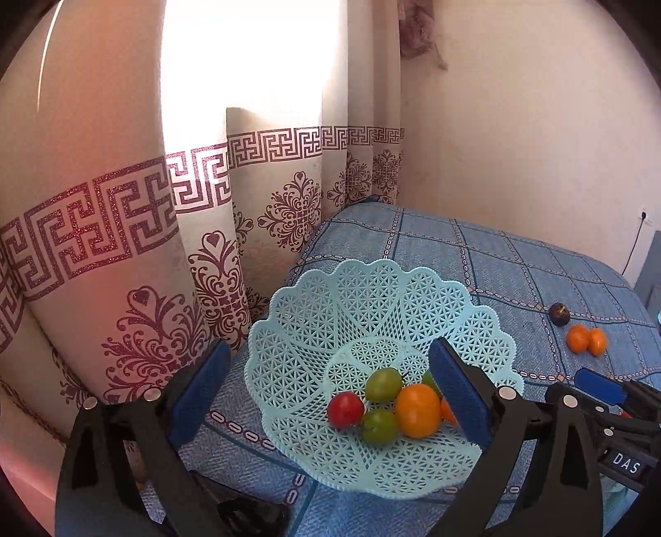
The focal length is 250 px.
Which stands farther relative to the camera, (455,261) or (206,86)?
(455,261)

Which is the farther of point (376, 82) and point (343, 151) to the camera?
point (376, 82)

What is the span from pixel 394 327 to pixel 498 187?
1065 mm

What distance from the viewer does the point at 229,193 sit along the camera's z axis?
0.193m

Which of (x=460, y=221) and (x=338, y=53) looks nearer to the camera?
(x=338, y=53)

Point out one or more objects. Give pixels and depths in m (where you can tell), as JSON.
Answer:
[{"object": "cream curtain", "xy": [124, 207], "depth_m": 0.099}, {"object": "pale blue lattice basket", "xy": [384, 463], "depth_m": 0.133}, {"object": "plain pale wall", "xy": [537, 124]}]

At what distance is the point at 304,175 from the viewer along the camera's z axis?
0.375 meters

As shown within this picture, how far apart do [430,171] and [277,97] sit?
92.6 centimetres

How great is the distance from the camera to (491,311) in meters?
0.199

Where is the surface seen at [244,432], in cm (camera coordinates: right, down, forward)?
(-6.4, 12.5, 16.0)

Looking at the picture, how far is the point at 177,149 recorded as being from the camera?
0.146 m

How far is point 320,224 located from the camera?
18.44 inches

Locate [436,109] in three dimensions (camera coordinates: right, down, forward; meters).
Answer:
(0.473, -0.699, 0.868)

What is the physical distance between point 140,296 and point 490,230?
62.3 cm

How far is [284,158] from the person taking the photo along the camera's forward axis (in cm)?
34.7

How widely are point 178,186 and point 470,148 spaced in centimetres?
114.4

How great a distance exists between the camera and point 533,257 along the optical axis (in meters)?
0.393

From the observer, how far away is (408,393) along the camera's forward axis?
0.536ft
